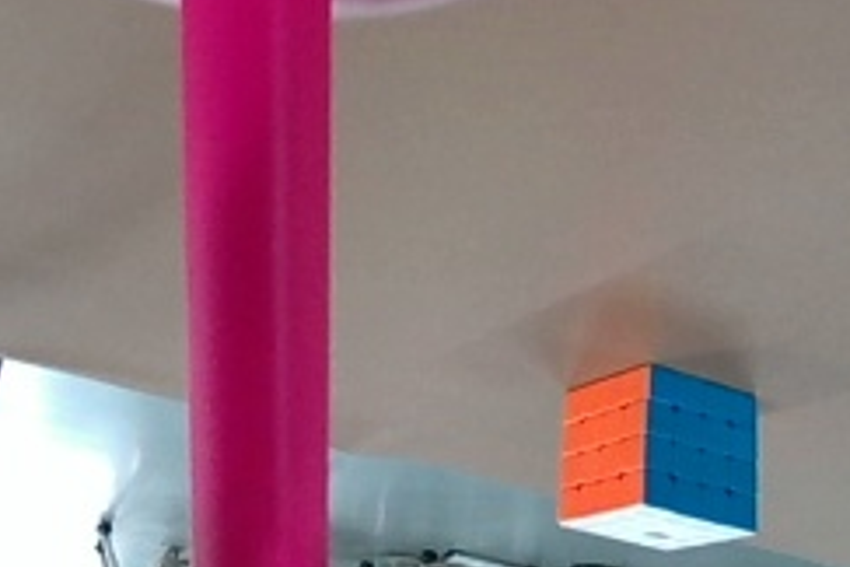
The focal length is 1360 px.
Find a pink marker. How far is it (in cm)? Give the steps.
Position in the image: (257, 351)
Edges: (190, 365), (327, 365)
Size in pixels = 327 - 190 = 137 px
Physical size ≈ 1.4 cm
Distance from the camera = focal length * physical size / size in pixels = 1360 * 1.4 / 137 = 13.9 cm
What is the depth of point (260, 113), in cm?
12.5
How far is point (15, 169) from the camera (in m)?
0.45
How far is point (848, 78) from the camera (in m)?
0.34
